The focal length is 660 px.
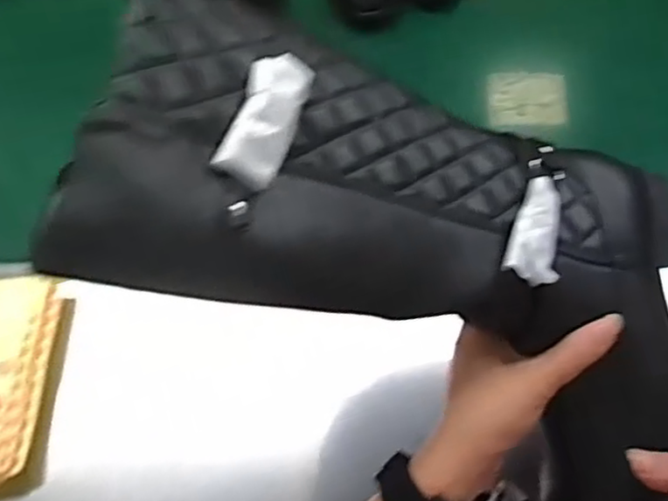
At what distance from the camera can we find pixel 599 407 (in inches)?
15.15

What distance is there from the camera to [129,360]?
91.7 cm

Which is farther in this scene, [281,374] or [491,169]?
[281,374]

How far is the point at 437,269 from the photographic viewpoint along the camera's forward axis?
1.180 ft

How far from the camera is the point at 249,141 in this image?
0.32 m

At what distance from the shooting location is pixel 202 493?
93.0cm

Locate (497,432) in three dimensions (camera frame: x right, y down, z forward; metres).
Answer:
(0.091, 0.101, 0.365)

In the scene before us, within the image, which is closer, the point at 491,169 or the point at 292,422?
the point at 491,169

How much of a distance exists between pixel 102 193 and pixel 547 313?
229 mm

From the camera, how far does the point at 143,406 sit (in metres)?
0.92

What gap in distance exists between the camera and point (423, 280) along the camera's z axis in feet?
1.18

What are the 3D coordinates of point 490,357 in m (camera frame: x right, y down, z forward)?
(0.095, 0.065, 0.395)

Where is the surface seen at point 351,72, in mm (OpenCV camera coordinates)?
(11, -103, 384)

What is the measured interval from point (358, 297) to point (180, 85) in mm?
132

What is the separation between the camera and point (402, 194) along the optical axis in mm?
366

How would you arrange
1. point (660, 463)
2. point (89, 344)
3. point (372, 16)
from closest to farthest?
point (660, 463) → point (372, 16) → point (89, 344)

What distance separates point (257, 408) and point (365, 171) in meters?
0.66

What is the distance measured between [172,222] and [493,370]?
0.20m

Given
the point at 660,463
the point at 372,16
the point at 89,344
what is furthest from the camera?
the point at 89,344

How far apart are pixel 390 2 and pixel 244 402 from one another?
1.810 feet

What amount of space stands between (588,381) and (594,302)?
5.2 centimetres

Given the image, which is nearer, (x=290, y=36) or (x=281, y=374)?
(x=290, y=36)

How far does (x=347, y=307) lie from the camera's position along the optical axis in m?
0.35
